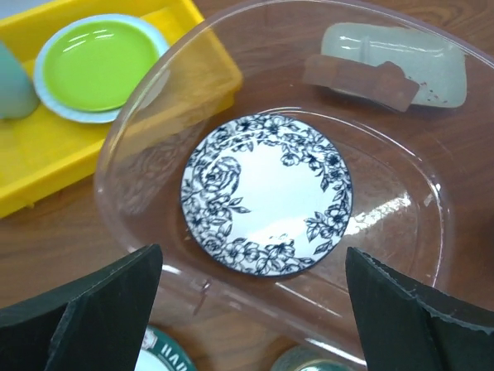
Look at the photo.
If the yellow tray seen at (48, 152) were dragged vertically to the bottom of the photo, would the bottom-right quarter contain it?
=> no
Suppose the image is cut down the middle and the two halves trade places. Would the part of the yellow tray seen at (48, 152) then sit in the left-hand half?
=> no
